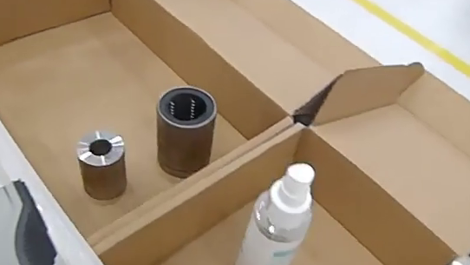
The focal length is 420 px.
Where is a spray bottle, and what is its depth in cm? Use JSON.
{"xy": [274, 234], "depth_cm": 26.7}
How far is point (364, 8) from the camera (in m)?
1.926
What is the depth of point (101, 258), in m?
0.273
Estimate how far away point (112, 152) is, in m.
0.338
